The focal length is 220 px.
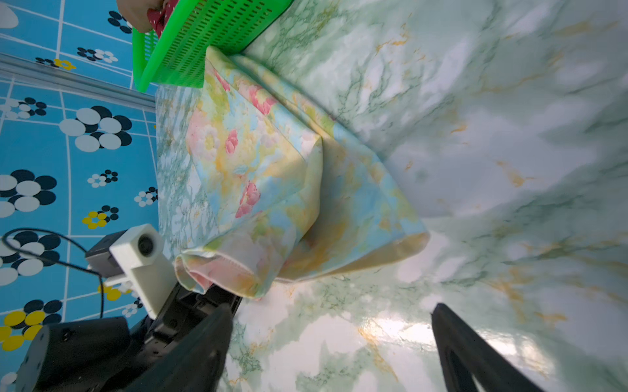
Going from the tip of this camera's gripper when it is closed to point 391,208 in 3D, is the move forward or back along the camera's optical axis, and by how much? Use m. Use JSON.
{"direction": "forward", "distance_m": 0.070}

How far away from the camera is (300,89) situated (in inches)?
9.46

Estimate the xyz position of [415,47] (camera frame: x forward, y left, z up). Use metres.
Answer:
(0.163, -0.066, 0.100)

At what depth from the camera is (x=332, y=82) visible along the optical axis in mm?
212

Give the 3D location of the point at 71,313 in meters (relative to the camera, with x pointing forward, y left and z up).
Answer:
(0.550, 0.639, -0.284)

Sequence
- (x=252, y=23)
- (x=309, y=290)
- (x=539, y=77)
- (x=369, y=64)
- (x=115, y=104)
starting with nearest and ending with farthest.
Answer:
(x=539, y=77), (x=369, y=64), (x=309, y=290), (x=252, y=23), (x=115, y=104)

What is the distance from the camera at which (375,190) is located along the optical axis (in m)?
0.176

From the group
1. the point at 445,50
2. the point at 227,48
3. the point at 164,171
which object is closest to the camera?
the point at 445,50

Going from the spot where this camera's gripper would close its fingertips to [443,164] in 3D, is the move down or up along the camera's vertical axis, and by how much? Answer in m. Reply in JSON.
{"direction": "up", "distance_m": 0.068}

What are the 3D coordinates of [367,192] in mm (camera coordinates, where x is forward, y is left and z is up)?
(182, -34, -1)

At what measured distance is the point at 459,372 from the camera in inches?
3.05

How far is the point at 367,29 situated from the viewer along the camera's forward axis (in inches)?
7.44

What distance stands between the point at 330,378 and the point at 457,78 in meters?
0.250

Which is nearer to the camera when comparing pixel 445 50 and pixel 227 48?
pixel 445 50

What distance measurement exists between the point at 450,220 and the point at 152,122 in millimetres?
956

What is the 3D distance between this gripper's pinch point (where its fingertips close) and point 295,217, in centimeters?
8.8

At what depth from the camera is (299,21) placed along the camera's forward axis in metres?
0.246

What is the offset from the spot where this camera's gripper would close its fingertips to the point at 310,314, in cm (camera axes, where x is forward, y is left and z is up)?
(12.5, 1.6, -6.4)

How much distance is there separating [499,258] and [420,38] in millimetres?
149

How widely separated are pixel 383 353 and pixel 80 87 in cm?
98.0

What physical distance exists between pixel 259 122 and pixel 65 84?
2.522 ft

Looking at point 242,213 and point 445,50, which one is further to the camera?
point 242,213

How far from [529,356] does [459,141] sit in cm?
11.8

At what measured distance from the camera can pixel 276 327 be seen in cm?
25.3

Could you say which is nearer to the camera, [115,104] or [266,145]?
[266,145]

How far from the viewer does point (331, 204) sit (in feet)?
0.677

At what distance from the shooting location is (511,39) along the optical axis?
0.128 meters
